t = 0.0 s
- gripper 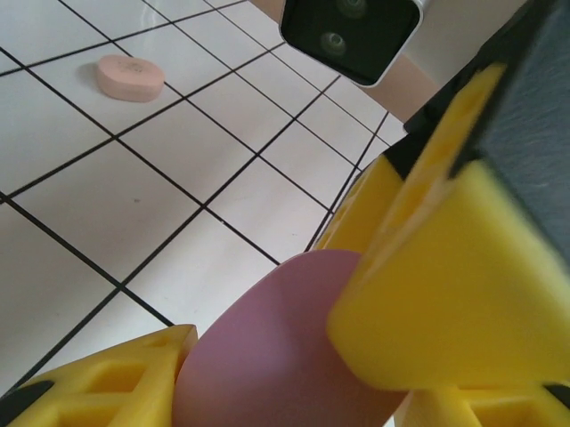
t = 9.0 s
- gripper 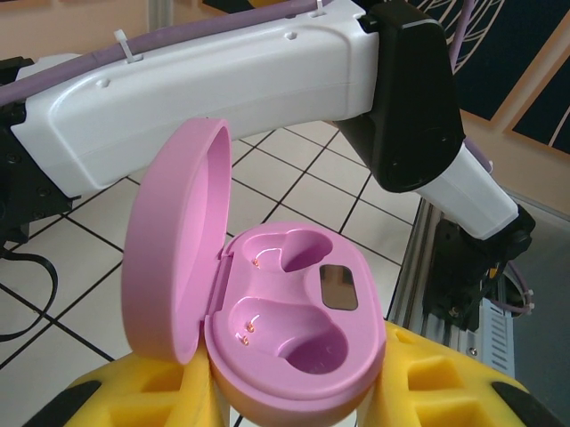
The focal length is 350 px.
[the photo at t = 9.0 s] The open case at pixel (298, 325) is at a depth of 7.8 centimetres.
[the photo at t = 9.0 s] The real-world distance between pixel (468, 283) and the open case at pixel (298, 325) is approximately 48.0 centimetres.
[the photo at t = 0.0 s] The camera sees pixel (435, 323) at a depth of 5.3 centimetres.
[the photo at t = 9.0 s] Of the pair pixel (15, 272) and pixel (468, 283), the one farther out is pixel (468, 283).
